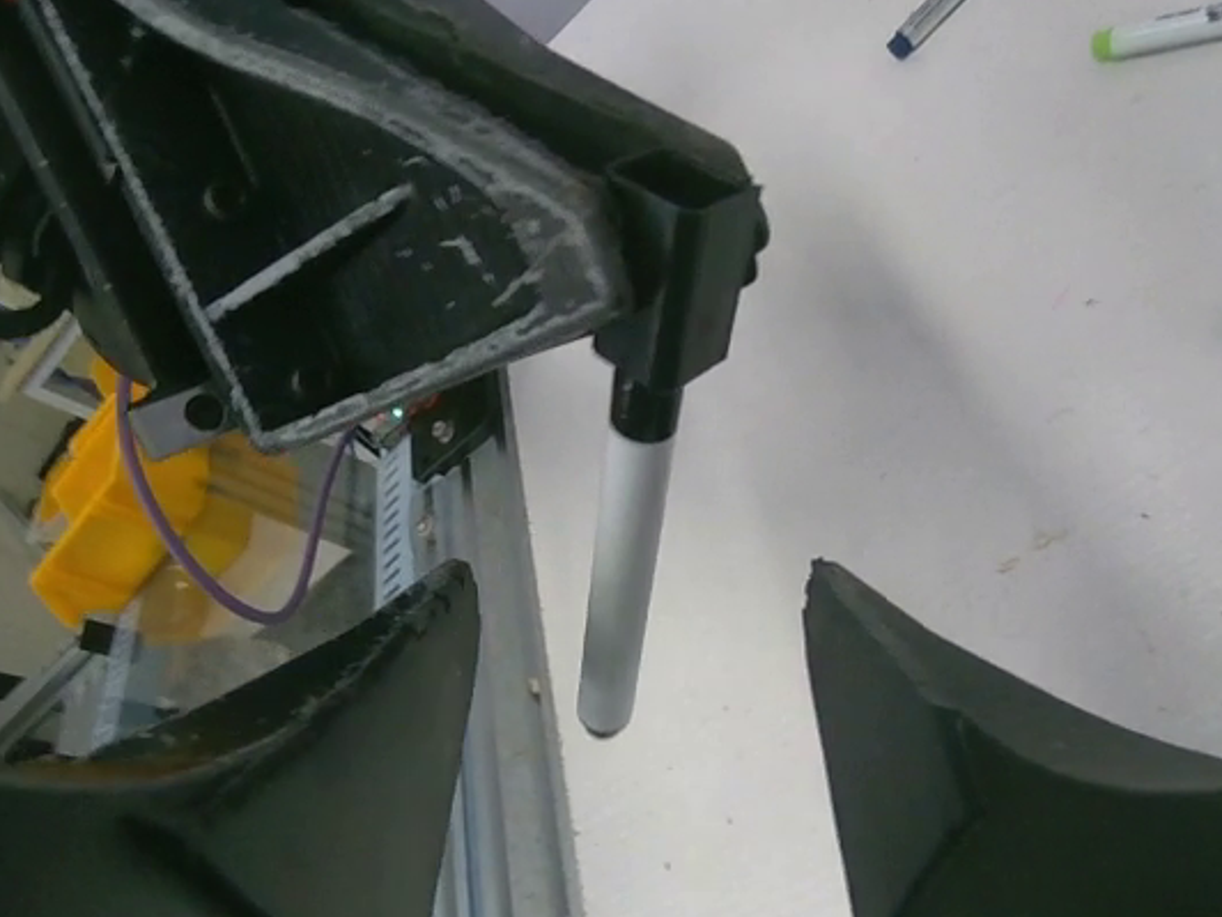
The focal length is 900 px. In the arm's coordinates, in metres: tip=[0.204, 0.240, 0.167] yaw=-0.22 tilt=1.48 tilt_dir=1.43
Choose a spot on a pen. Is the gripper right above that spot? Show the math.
Pen: at (940, 5)
Where the gripper would land: (1002, 763)
Offset right in the picture: about 0.045 m, ignoring height (the point only appears left of the landing spot because of the viewpoint)
Offset up in the picture: about 0.312 m
Picture right, in the arm's axes = (cos(yaw), sin(yaw)) = (cos(-0.22), sin(-0.22)) = (0.976, -0.218)
Picture up, in the arm's axes = (-sin(yaw), cos(yaw)) = (0.218, 0.976)
Move = offset right * picture right + offset up * picture up = 0.045 * (0.976, -0.218) + 0.312 * (0.218, 0.976) = (0.112, 0.295) m
Goal = tip + move = (0.204, 0.240) + (0.112, 0.295) = (0.316, 0.535) m
Length of the move = sqrt(0.112^2 + 0.295^2) = 0.316 m
Lined up (within 0.02 m)? 0.316 >= 0.02, so no
